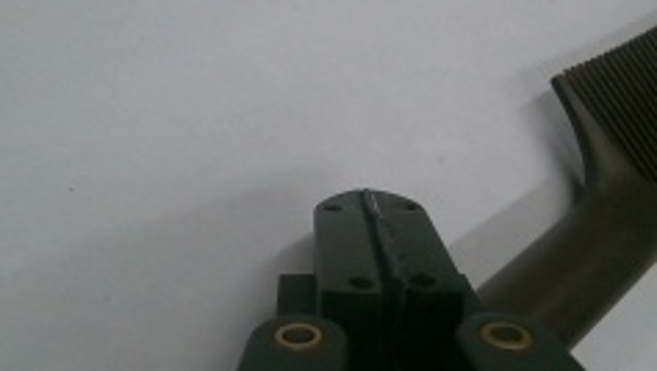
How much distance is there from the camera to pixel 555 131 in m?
0.14

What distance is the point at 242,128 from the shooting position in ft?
0.37

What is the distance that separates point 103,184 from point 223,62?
0.110ft

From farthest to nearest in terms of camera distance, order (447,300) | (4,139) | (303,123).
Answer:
(303,123)
(4,139)
(447,300)

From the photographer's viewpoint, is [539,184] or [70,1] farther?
[539,184]

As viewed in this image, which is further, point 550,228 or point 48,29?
point 550,228

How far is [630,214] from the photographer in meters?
0.13

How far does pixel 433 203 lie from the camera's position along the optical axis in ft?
0.41

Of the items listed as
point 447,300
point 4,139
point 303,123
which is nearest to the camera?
point 447,300

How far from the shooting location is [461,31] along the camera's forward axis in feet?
0.47

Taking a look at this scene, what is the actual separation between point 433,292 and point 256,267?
41mm

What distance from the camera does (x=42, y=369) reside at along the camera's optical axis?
0.09 metres

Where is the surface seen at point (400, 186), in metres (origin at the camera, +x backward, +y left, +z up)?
(-0.124, -0.015, 0.000)

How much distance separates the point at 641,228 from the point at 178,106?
0.314 feet

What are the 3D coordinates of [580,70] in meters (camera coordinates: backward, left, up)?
(-0.152, -0.061, 0.028)

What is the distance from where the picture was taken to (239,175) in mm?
111

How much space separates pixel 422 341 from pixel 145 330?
0.153 feet

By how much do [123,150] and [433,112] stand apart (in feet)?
0.22

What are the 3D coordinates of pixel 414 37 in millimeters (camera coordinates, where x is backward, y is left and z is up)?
(-137, -19, 33)

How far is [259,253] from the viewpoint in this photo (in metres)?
0.11

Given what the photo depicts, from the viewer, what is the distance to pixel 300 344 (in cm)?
6.8

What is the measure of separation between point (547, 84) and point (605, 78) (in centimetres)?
1.5

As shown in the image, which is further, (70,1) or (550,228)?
(550,228)
